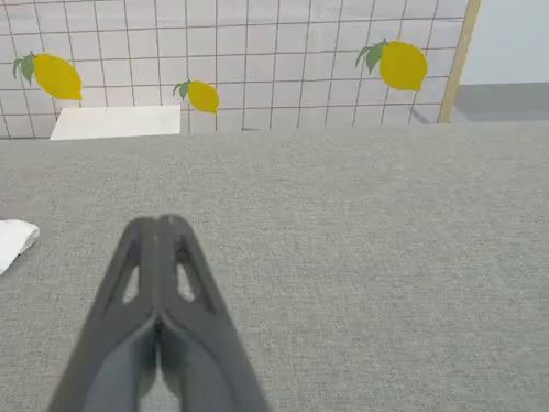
range to point <484, 356>: 27.8 cm
point <464, 171> vs point <244, 307> closest: point <244, 307>
point-to-point distance point <244, 307>–point <30, 257>: 13.3 cm
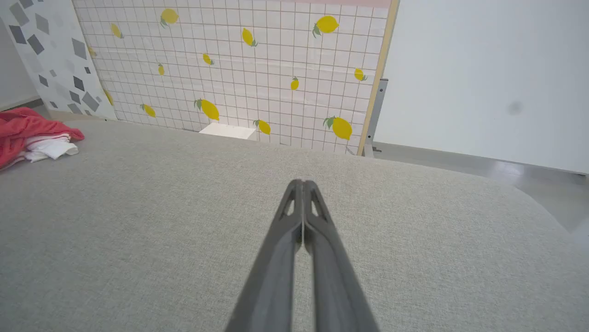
range to point <457, 310>: 21.2 cm
point <316, 155> vs point <148, 80> closest: point <316, 155>
point-to-point distance point <101, 242>–point <148, 80>: 99.9 cm
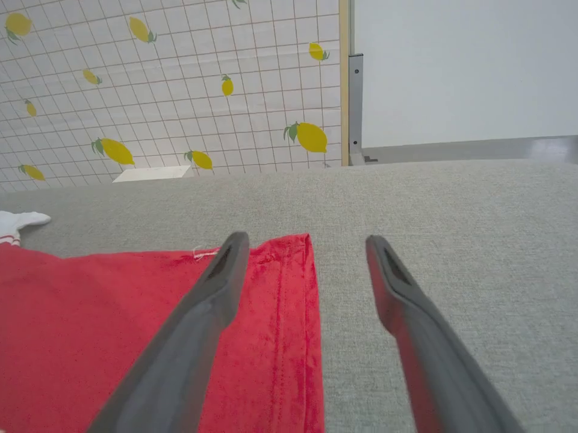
range to point <404, 69>: 85.5 cm
point <289, 370> vs point <4, 118> closest: point <289, 370>
point-to-point distance point <4, 118>–point <220, 367>: 114.6 cm
